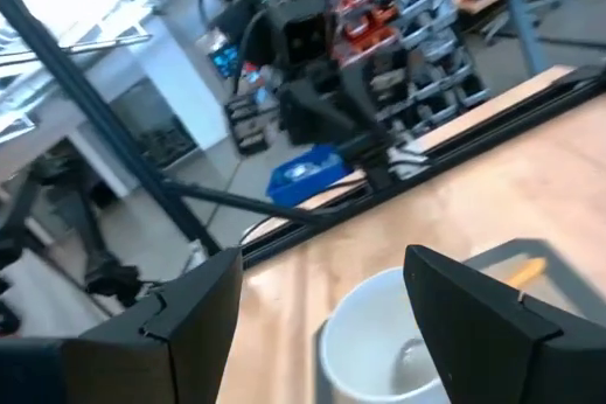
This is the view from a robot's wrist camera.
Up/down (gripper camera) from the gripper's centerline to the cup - down
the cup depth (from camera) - 40.2 cm
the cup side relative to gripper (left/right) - right
